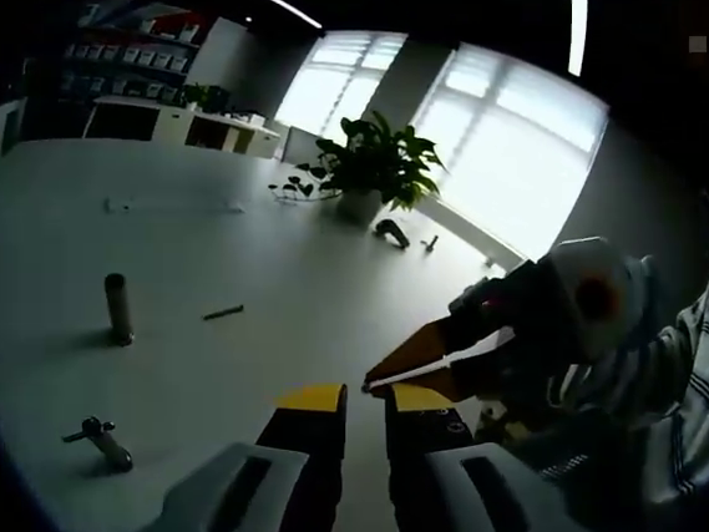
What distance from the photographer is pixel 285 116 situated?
344.7 centimetres

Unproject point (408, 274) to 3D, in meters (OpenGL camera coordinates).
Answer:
(0.132, -0.021, -0.645)

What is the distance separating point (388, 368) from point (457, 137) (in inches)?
101.26

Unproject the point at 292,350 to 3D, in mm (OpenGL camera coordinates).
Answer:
(-68, -92, -272)

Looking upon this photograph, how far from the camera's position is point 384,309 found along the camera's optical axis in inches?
17.36

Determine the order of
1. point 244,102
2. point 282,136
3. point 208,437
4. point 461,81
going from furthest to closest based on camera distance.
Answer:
point 244,102
point 282,136
point 461,81
point 208,437

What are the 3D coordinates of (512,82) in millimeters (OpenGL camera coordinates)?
(1503, 1774, -1742)

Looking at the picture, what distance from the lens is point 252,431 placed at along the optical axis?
171 mm

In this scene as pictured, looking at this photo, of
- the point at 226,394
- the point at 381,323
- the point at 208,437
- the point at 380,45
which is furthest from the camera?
the point at 380,45

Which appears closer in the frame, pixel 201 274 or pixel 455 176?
pixel 201 274

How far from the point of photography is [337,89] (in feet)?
9.608

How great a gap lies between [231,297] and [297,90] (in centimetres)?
411.4

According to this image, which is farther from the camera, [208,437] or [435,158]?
[435,158]

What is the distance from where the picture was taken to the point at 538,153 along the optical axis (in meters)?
1.754

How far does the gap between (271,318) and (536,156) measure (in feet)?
8.089

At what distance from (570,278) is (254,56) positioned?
5791mm

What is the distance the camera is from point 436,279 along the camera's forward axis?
716mm

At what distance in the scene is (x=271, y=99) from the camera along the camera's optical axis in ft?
11.841

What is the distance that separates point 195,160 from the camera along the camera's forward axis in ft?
2.238

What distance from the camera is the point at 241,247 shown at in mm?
402

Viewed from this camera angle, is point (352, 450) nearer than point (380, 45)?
Yes

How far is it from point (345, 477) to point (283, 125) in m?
4.140

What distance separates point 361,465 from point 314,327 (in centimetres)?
18.1
